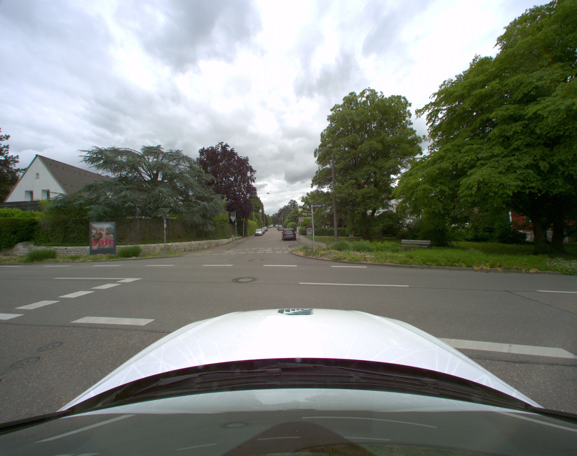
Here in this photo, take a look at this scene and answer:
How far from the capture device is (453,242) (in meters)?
23.4

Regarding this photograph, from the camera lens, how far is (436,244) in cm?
2092

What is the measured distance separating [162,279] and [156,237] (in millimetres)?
15277

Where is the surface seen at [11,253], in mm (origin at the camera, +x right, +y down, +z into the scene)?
(-21402, 2018, 16468)

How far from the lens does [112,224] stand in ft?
50.5

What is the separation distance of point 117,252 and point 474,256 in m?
19.9

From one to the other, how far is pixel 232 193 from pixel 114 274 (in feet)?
97.0

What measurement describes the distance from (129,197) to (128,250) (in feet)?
17.6

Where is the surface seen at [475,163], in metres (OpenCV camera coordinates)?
(9.55, -3.26, 11.28)

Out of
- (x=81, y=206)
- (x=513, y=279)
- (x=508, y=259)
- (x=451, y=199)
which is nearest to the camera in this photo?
(x=513, y=279)

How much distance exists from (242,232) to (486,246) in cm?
3690

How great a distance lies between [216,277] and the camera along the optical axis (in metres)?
7.25

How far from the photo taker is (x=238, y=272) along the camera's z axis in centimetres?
807

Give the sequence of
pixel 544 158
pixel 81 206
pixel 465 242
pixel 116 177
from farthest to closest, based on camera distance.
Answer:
pixel 465 242 > pixel 116 177 > pixel 81 206 > pixel 544 158

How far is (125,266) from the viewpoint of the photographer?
1090 cm

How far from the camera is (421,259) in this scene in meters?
9.13

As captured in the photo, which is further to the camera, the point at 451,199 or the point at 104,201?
the point at 104,201

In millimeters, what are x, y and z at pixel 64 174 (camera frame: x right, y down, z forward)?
(-30046, -6783, 28438)

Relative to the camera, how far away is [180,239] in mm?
21476

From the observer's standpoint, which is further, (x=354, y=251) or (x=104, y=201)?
(x=104, y=201)

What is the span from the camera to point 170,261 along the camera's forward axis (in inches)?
502

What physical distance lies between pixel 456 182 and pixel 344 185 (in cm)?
980

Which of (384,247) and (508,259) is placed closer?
(508,259)
